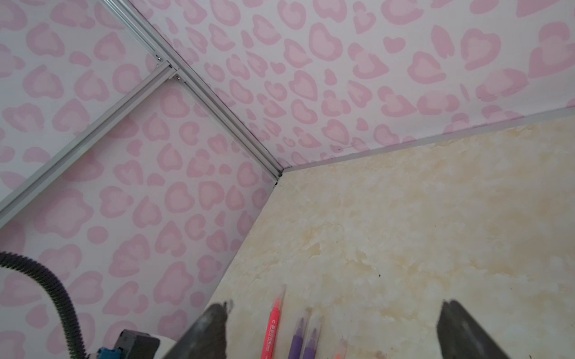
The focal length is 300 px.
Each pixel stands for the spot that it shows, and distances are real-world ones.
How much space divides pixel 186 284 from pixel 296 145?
417mm

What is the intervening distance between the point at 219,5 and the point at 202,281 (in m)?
0.609

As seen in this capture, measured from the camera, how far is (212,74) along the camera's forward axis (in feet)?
2.583

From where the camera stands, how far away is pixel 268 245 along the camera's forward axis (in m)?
0.712

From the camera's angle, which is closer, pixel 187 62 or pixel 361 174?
pixel 361 174

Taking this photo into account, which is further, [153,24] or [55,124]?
[153,24]

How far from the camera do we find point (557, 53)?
0.360m

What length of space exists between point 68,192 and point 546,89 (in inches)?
34.73

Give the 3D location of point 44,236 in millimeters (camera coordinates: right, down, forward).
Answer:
(-450, 95, 659)

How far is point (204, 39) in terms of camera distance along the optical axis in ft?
2.319

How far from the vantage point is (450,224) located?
1.359 feet

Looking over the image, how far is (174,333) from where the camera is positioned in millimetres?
785

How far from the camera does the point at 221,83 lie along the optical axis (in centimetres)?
79.8

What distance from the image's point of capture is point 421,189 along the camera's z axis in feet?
1.605

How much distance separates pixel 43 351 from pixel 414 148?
76.9 centimetres

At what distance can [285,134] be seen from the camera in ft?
2.685

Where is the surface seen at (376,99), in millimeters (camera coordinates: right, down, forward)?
(180, -151, 582)

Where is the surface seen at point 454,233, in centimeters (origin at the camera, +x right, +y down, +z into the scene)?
(23.4, 7.0, 40.3)

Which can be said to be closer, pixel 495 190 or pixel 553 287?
pixel 553 287

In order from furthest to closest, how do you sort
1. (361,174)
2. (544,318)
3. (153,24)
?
1. (153,24)
2. (361,174)
3. (544,318)

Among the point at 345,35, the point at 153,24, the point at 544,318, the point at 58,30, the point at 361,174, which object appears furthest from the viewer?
the point at 153,24

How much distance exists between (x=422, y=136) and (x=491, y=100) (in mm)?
152

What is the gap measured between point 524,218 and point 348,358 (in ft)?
0.919
